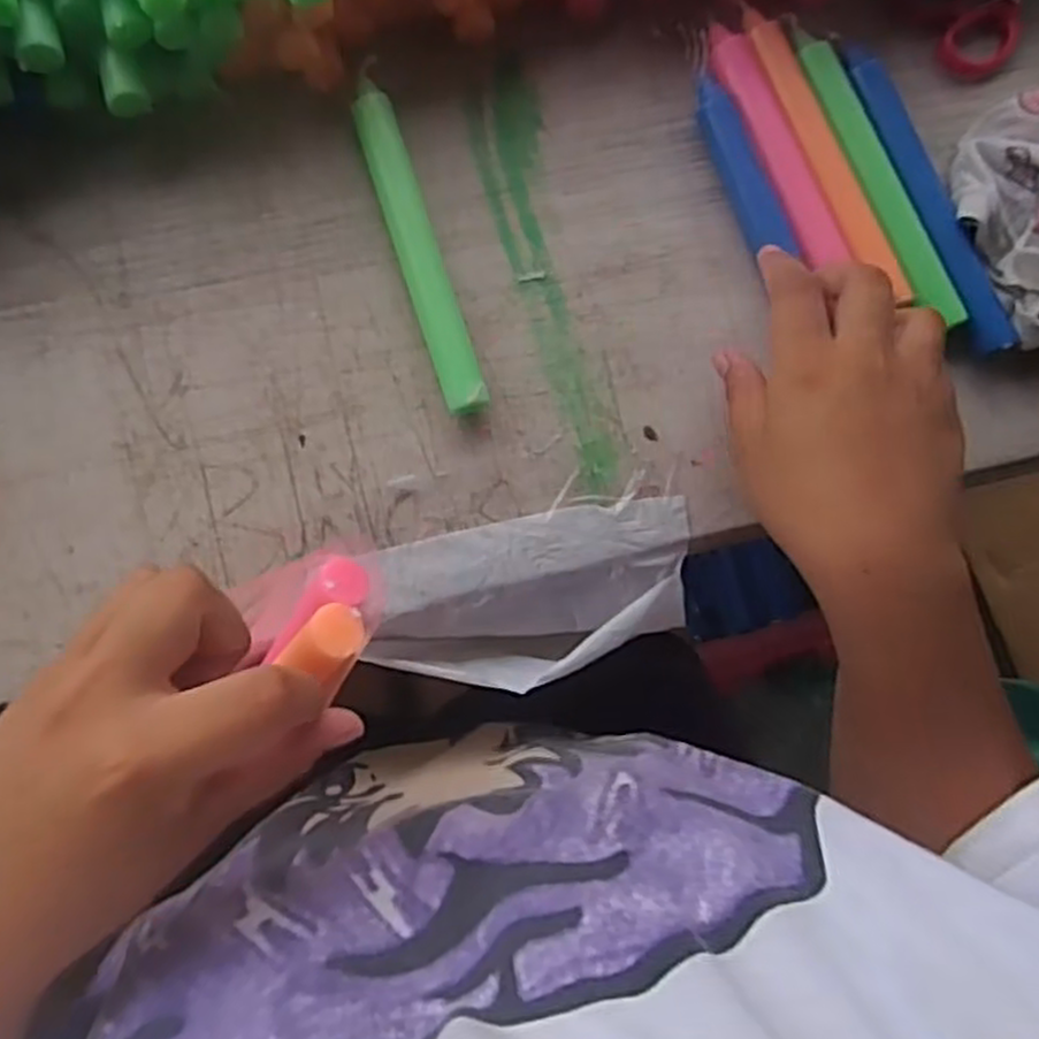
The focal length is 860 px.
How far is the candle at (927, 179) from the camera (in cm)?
41.2
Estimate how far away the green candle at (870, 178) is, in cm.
41.3
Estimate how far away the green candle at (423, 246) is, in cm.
39.7
